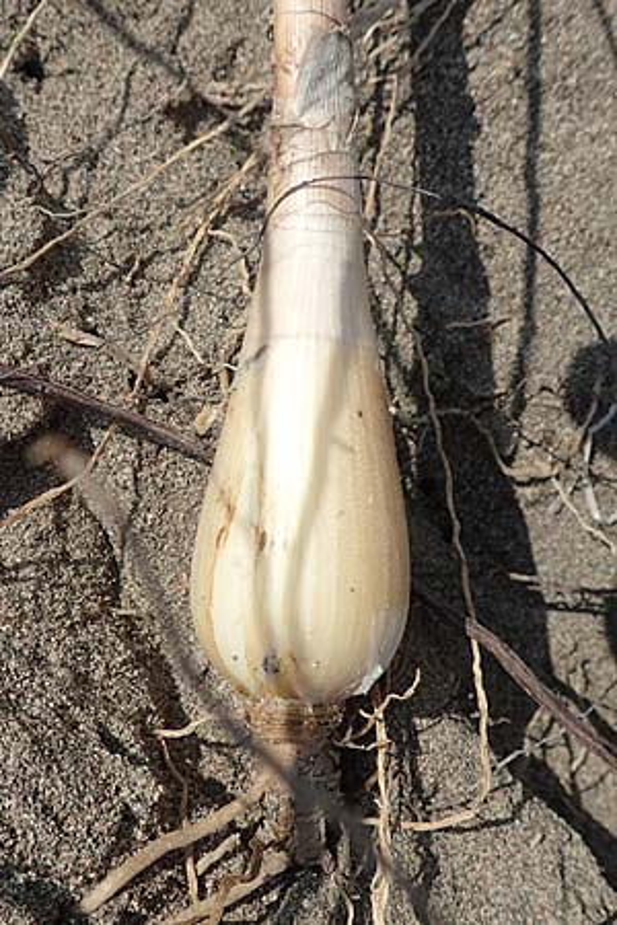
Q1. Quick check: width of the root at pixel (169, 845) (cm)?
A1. 0.3 cm

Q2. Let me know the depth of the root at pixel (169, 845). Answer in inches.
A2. 14.6 in

